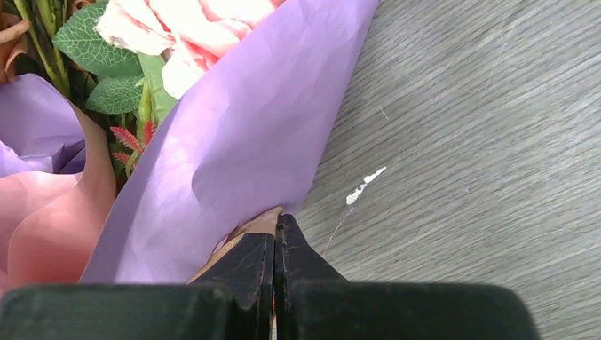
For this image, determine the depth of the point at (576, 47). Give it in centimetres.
approx. 15.5 cm
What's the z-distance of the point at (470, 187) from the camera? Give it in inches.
approx. 6.9 in
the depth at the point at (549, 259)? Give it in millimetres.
approx. 171 mm
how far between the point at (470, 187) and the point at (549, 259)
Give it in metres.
approx. 0.046 m
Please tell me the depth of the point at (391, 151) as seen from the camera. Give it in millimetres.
approx. 184 mm
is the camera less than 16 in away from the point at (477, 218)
yes
